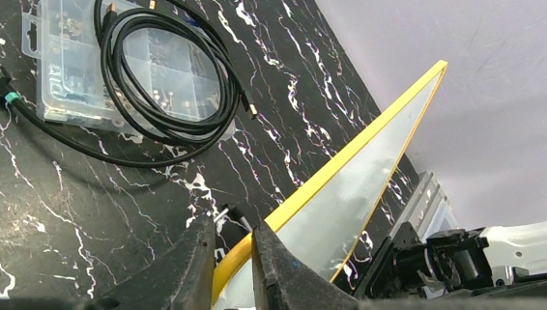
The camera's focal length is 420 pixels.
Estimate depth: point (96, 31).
37.2 cm

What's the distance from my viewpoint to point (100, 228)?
35.6 cm

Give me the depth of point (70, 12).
36.6 cm

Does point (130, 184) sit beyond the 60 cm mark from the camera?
no

